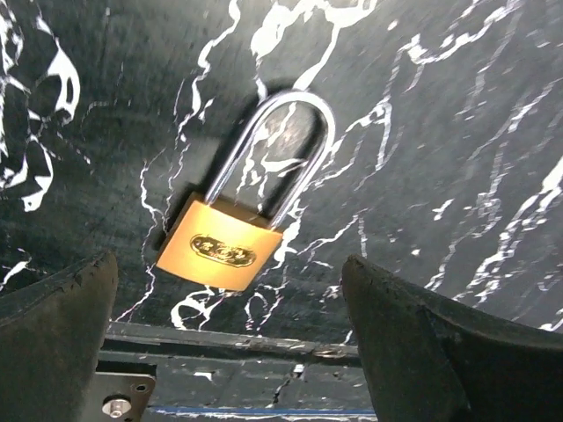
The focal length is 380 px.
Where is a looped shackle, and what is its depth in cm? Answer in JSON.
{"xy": [294, 96], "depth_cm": 17.9}
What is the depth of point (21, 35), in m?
0.145
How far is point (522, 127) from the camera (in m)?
0.219
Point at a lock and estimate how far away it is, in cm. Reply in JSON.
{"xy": [223, 239], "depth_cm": 19.9}
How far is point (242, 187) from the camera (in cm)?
20.2
